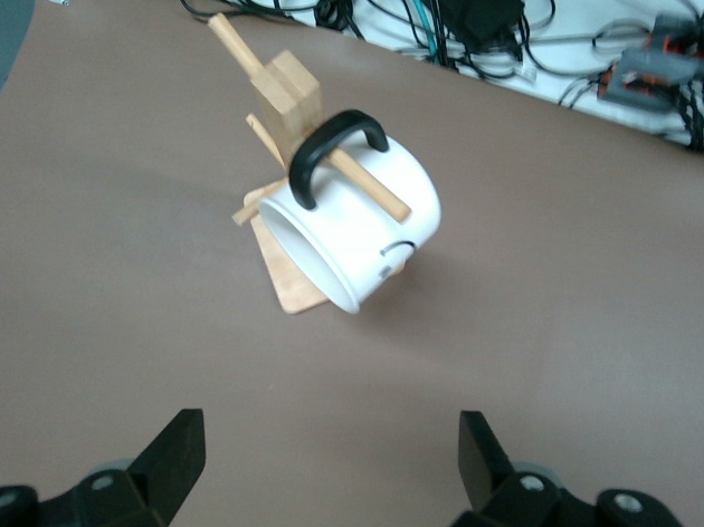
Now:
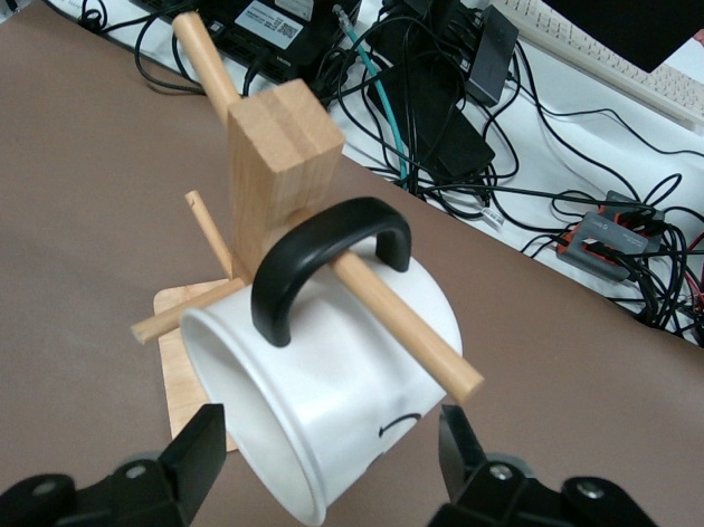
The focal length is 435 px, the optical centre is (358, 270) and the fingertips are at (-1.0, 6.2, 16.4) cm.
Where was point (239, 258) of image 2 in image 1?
[286, 161]
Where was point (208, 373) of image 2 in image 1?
[283, 239]
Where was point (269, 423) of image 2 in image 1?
[318, 258]
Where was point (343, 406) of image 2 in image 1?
[355, 241]
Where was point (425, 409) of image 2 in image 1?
[416, 239]
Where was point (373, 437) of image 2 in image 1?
[378, 256]
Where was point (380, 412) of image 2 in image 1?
[380, 242]
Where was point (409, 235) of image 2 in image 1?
[380, 128]
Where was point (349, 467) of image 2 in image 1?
[366, 275]
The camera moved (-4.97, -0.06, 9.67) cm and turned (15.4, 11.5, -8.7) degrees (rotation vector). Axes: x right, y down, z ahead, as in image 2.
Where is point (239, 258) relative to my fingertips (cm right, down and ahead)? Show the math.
Match in image 1: (286, 161)
Lens distortion: small
Without the rotation = (286, 161) rotated by (-15.4, -11.5, 8.7) degrees = (205, 261)
Shift in x = 205 - 239 = -34 px
Pixels from centre = 205 - 358 = -153 px
Depth = (focal length · move right - pixels from centre · move ahead) / shift = (435 · (-4.97) - (-153) · 9.67) / (-34) = (-2161.95 - (-1479.51)) / (-34) = -682.44 / (-34) = 20.1 cm
Right of the camera = (x - centre x) · depth / focal length = (239 - 358) · 20.1 / 435 = -5.5 cm
Down from the camera = (y - centre y) · depth / focal length = (258 - 270) · 20.1 / 435 = -0.6 cm
Offset = (right, down, depth) - fingertips = (-5.5, -0.6, 20.1) - (-1.0, 6.2, 16.4) = (-4.5, -6.8, 3.7) cm
If I closed now, would that point be between the fingertips? no
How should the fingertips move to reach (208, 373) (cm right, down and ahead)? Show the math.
Match in image 1: (283, 239)
Lens distortion: small
Without the rotation = (283, 239) rotated by (-15.4, -11.5, 8.7) degrees = (183, 340)
Shift in y = 340 - 373 = -33 px
Pixels from centre = 340 - 270 = 70 px
Depth = (focal length · move down - pixels from centre · move ahead) / shift = (435 · (-0.06) - 70 · 9.67) / (-33) = (-26.1 - 676.9) / (-33) = -703 / (-33) = 21.3 cm
Right of the camera = (x - centre x) · depth / focal length = (208 - 358) · 21.3 / 435 = -7.3 cm
Down from the camera = (y - centre y) · depth / focal length = (373 - 270) · 21.3 / 435 = 5.0 cm
Offset = (right, down, depth) - fingertips = (-7.3, 5.0, 21.3) - (-1.0, 6.2, 16.4) = (-6.3, -1.2, 4.9) cm
If I closed now, would that point be between the fingertips? no
